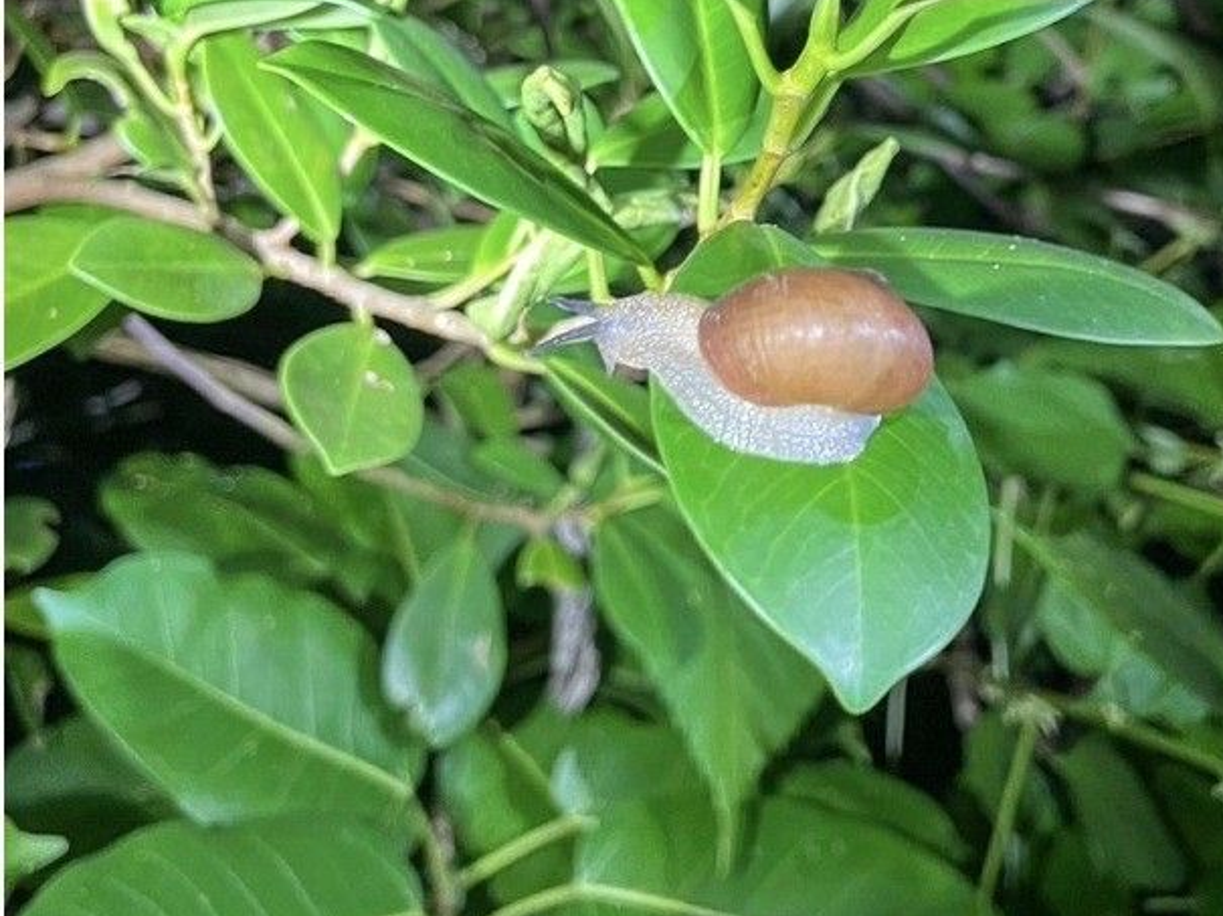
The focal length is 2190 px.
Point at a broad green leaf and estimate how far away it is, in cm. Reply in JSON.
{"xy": [841, 520], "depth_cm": 22.2}
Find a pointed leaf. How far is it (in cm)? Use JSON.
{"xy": [1025, 286], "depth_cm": 23.9}
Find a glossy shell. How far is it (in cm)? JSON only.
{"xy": [817, 342], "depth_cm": 22.4}
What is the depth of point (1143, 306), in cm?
24.0
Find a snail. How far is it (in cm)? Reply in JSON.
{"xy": [771, 358], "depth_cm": 23.4}
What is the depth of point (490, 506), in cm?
38.2
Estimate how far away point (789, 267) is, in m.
0.229
